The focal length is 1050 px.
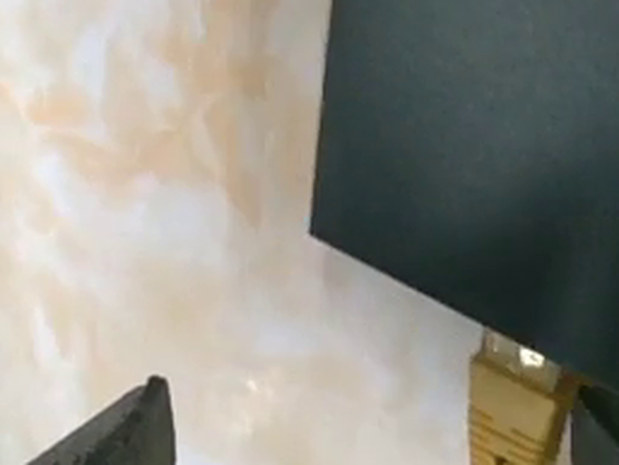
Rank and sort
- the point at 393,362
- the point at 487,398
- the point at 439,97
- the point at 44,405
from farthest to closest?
the point at 44,405 → the point at 393,362 → the point at 487,398 → the point at 439,97

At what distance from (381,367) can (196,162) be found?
0.159ft

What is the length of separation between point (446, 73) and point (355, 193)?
2.2 cm

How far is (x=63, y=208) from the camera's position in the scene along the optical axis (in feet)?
0.717

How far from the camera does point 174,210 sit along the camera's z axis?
0.640ft

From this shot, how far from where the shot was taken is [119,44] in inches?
7.40

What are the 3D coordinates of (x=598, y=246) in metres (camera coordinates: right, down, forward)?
(0.030, 0.002, 0.106)

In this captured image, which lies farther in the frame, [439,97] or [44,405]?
[44,405]

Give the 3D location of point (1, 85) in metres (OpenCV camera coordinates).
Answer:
(-0.062, -0.029, 0.217)

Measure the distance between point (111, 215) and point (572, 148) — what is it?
0.403 ft

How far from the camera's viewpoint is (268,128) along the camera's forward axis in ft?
0.561

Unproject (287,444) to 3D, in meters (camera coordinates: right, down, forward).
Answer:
(-0.004, 0.040, 0.198)

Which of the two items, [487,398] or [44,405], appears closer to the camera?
[487,398]

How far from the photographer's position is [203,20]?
0.172m

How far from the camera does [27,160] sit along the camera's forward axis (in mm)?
221

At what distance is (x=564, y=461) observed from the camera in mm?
153

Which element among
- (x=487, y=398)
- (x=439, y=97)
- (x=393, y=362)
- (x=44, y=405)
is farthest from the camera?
(x=44, y=405)

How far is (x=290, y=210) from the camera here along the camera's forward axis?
17.4 cm

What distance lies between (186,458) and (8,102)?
8.2 cm

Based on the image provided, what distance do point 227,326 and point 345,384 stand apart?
0.028 m

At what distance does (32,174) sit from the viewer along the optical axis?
22.2 cm

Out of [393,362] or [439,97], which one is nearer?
[439,97]
